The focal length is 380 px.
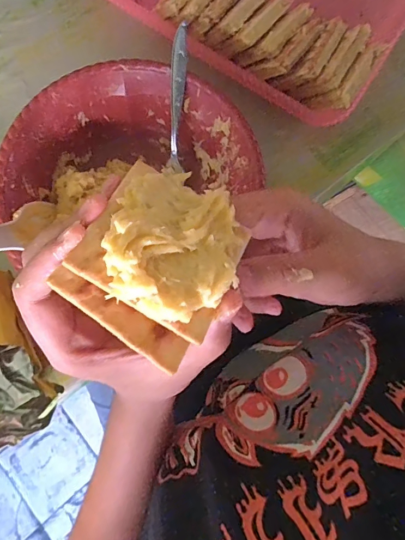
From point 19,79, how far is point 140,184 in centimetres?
31.6

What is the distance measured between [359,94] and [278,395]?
269 millimetres

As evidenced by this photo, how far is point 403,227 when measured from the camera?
0.719 meters

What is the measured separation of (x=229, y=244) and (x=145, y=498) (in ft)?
0.622

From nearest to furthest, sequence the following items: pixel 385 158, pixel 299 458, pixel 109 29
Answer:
pixel 299 458 → pixel 109 29 → pixel 385 158

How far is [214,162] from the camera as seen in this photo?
353 millimetres

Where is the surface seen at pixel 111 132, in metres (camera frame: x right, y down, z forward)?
(-0.091, -0.137, 0.361)

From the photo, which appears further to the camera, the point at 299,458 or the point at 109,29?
the point at 109,29

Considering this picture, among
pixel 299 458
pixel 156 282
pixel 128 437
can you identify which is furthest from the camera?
pixel 128 437

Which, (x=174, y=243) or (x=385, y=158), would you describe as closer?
(x=174, y=243)

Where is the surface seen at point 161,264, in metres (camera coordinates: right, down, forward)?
(-0.016, -0.003, 0.150)

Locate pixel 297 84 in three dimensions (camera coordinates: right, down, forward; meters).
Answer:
(0.088, -0.171, 0.338)

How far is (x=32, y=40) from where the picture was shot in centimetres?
37.1

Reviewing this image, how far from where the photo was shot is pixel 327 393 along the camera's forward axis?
0.246 metres

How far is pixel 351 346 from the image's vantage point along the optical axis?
25.4cm

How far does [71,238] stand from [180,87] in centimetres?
22.5

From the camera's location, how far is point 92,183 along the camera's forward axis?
326 mm

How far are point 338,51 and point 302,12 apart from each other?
49 mm

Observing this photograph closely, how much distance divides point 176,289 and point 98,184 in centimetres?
21.8

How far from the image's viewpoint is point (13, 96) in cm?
36.3

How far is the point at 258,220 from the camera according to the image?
19.7cm

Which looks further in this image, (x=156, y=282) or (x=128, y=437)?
(x=128, y=437)

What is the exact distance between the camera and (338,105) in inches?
13.27
